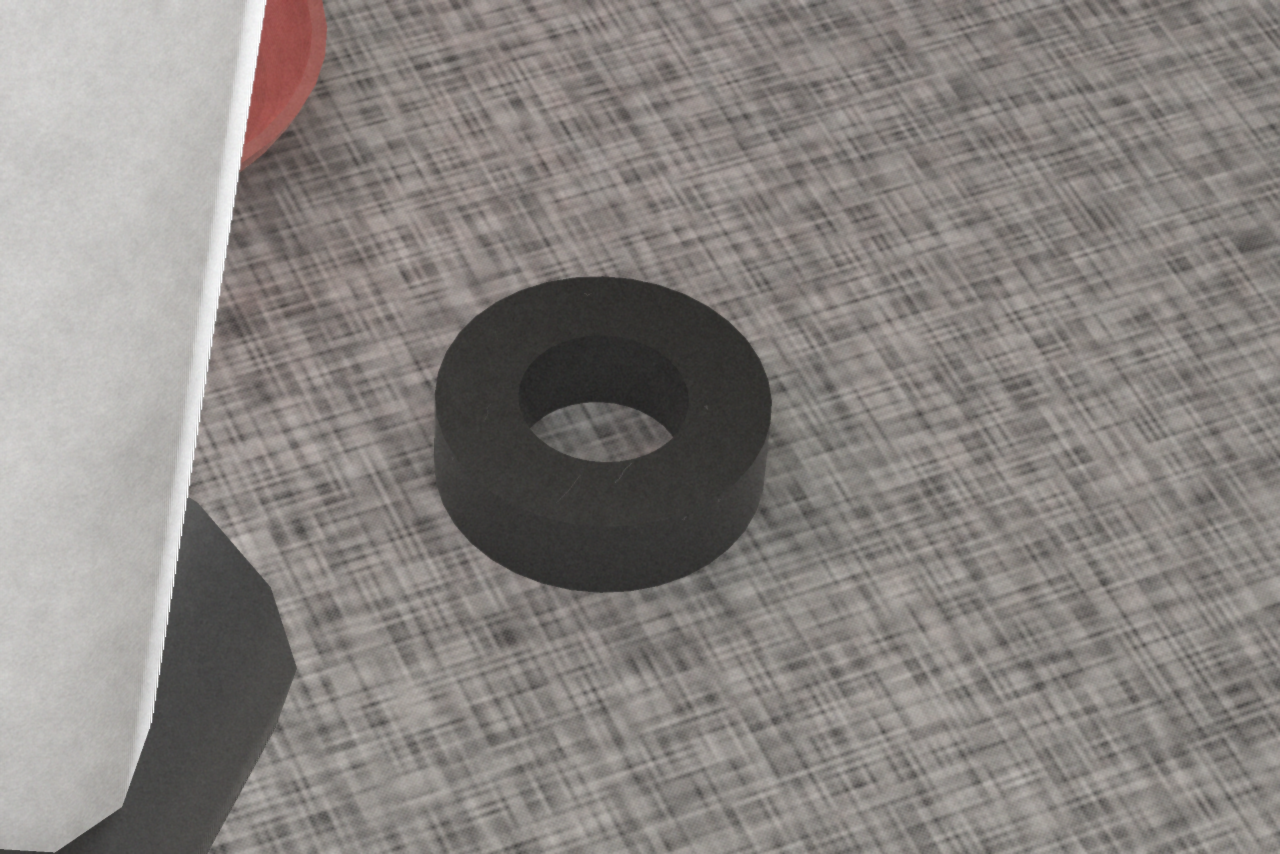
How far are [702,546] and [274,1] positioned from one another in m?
0.160

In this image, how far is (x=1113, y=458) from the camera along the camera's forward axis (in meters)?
0.731

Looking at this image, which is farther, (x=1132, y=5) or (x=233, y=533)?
(x=1132, y=5)

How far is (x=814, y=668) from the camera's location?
0.693m

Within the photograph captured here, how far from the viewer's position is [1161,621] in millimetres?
705

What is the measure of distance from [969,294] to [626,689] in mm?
123

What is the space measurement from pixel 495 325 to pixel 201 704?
201mm

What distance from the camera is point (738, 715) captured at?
685mm

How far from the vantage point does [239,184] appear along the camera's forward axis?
76.9cm

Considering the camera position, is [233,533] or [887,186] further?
[887,186]

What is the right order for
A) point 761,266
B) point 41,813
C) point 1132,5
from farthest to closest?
point 1132,5 → point 761,266 → point 41,813

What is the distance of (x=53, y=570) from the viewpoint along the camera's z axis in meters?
0.452

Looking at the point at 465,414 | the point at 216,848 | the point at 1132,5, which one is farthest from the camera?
the point at 1132,5

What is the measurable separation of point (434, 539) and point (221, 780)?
0.174m

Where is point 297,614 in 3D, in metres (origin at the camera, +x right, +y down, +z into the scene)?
(-0.063, 0.034, 0.696)

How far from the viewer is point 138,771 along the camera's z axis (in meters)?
0.519

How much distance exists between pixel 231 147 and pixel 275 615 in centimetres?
14.0

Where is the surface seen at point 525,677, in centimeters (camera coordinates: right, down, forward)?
(-2.1, 4.6, 68.9)

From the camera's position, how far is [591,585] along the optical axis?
0.701 m

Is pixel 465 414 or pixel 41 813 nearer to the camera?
pixel 41 813

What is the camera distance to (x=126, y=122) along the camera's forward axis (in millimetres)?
393

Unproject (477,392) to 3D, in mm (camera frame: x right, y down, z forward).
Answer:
(-30, -6, 709)
